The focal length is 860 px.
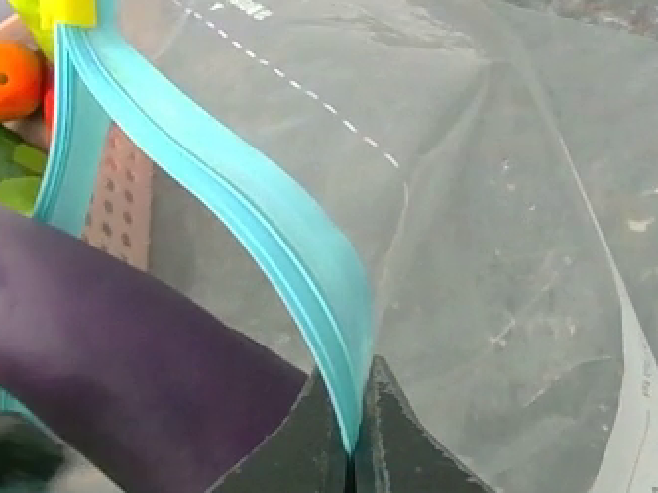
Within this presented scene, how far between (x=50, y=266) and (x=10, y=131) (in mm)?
487

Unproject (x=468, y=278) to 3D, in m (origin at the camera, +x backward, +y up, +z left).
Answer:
(-0.376, -0.014, -0.062)

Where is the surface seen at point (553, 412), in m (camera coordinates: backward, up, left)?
(-0.337, -0.067, -0.090)

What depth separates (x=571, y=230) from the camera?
367 millimetres

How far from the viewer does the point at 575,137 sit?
0.384 meters

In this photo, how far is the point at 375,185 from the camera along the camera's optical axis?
42.0cm

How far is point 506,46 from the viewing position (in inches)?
16.79

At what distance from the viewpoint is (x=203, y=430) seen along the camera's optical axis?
0.164 m

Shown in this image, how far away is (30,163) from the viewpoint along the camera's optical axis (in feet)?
1.957

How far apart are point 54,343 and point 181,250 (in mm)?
352

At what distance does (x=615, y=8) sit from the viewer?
40.1 centimetres

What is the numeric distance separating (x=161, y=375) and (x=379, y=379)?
54mm

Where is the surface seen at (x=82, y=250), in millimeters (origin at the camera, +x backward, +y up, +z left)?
(-170, -1, 48)

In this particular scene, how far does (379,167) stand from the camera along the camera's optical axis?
0.426 meters

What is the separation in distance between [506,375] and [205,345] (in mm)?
209

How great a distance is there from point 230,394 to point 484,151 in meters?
0.265

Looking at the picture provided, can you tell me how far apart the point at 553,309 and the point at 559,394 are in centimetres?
3.7

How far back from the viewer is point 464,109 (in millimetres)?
421
